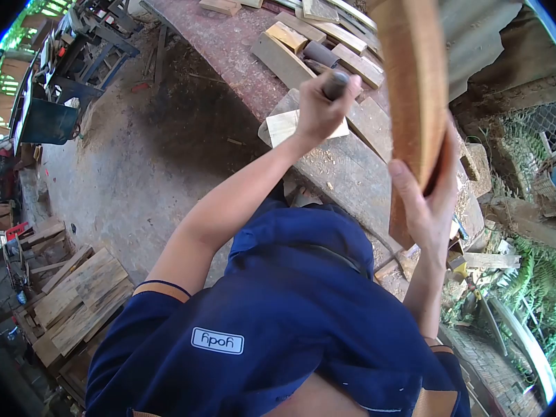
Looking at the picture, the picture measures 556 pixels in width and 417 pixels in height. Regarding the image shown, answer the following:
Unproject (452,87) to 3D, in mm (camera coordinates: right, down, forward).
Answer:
(903, -637, 692)

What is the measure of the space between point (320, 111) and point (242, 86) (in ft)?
1.505

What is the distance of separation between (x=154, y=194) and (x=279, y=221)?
4.128 feet

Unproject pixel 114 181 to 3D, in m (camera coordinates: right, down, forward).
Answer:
(-1.288, -0.216, 1.315)

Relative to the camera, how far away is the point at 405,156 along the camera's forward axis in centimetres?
17.2

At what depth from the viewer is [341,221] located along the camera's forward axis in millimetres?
382

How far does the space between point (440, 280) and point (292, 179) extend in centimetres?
108.1

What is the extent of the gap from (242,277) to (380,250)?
1.821 feet

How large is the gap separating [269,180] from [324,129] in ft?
0.340

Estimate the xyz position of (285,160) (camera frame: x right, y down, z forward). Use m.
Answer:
(0.010, -0.066, 0.289)

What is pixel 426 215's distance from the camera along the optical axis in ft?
0.568

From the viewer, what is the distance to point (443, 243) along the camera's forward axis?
0.606 feet

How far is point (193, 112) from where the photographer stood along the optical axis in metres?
1.221

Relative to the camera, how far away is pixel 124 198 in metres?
1.321

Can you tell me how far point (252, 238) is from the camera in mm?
357

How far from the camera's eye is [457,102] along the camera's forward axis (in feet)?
3.329

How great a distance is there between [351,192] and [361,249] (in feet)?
0.512

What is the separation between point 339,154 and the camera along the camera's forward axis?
456mm
